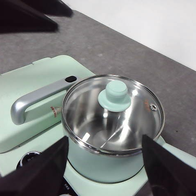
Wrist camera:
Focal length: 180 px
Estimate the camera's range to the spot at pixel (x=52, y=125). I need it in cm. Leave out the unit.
35.7
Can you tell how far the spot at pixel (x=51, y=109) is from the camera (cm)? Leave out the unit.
34.5
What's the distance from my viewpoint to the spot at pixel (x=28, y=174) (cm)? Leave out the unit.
7.8
